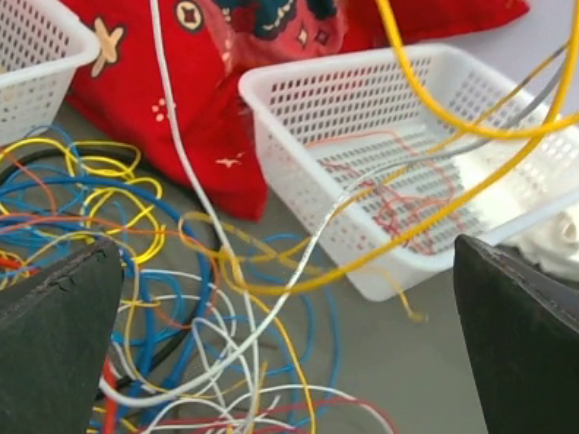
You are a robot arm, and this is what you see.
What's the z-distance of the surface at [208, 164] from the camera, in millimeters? approximately 542 millimeters
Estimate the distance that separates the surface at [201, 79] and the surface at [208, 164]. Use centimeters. approximately 9 centimeters
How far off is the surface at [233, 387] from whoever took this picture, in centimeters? approximately 42 centimeters
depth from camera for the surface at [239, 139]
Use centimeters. approximately 59 centimeters
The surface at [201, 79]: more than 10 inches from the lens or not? yes
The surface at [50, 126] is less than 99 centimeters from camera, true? yes
